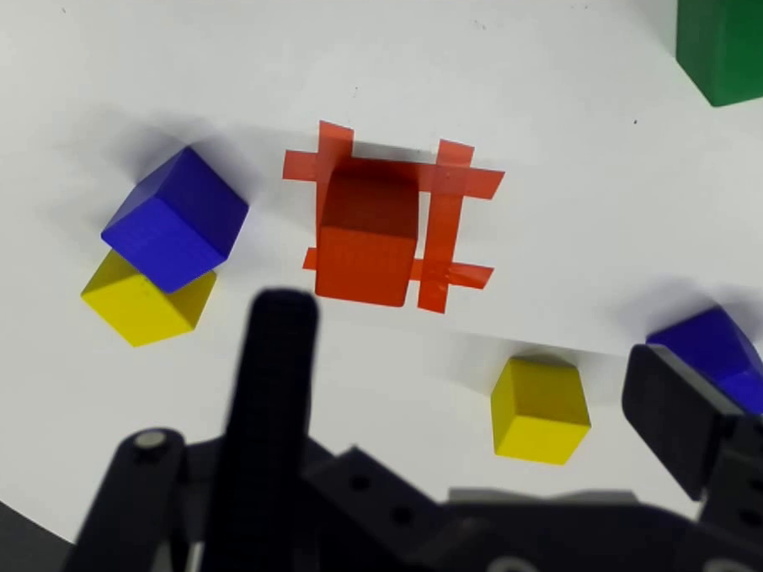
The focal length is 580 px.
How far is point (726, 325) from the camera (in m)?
0.343
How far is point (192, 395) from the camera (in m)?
0.479
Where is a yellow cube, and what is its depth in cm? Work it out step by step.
Pixel: (540, 410)
Edge pixels: (540, 357), (540, 462)
Span in pixels = 462 - 357 = 105 px
Real span ~ 7.1 cm
Depth = focal length * real span / span in pixels = 580 * 7.1 / 105 = 39.2 cm
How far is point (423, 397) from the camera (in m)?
0.447
